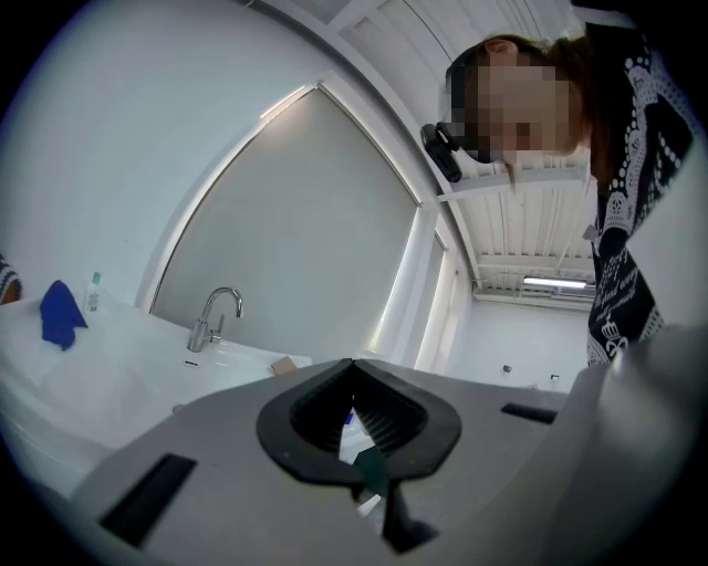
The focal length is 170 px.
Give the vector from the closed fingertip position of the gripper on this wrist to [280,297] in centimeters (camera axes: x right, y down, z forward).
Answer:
(-38.7, 4.0, 74.6)

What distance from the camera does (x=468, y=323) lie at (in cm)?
323.6

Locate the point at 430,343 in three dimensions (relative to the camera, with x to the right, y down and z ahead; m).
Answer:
(1.064, 0.838, 2.022)

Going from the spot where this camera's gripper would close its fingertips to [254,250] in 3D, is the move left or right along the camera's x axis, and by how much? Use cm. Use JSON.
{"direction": "left", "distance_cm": 48.2}

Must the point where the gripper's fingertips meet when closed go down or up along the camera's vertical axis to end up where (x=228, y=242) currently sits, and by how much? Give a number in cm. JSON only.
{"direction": "up", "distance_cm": 23.1}

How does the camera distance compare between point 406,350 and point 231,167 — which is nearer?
point 231,167

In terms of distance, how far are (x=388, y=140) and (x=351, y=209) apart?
824 millimetres

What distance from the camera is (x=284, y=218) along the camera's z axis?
0.84 metres

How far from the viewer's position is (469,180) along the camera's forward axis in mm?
1503

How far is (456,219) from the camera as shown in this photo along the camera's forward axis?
1926mm

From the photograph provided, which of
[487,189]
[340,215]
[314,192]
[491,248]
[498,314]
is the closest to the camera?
[314,192]

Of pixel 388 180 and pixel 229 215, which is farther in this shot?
pixel 388 180

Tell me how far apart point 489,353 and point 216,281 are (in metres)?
4.34

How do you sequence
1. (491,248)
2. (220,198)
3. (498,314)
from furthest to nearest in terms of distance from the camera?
(498,314) > (491,248) > (220,198)

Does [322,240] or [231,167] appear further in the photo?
[322,240]

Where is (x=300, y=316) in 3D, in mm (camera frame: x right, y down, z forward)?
(-297, 213, 943)

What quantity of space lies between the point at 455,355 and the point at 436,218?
8.385 ft

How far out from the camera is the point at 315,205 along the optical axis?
95.8 centimetres

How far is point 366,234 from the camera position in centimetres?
126.6

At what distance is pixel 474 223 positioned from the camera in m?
2.08

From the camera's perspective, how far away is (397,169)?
1469 mm

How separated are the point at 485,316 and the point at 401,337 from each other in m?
3.06

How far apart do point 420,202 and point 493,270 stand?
234.6cm

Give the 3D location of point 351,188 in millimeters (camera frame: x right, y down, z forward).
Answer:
(2, -677, 1131)

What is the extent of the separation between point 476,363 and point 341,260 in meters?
3.66

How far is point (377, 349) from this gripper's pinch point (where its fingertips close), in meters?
1.43

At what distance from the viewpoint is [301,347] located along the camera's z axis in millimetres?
953
